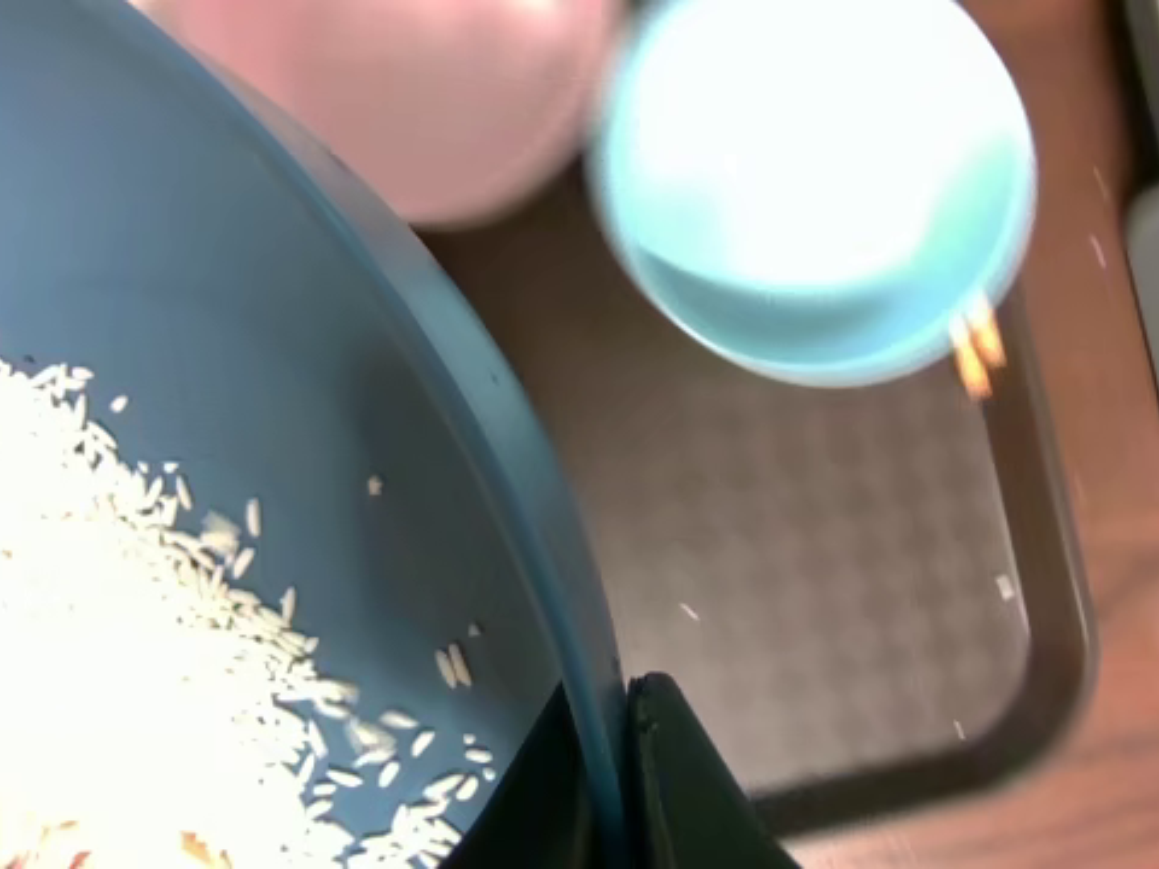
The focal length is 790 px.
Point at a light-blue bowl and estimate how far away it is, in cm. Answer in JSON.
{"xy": [812, 158], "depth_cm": 25.9}
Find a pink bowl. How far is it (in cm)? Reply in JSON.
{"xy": [438, 85], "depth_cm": 25.4}
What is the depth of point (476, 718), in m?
0.122
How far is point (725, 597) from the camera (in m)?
0.253
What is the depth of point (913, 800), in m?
0.248
